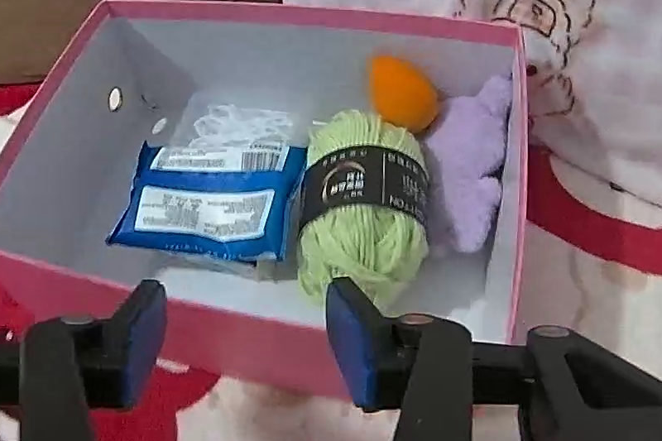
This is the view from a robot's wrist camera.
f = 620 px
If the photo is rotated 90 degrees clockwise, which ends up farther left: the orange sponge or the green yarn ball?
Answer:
the green yarn ball
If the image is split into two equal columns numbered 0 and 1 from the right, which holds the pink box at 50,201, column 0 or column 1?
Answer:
column 1
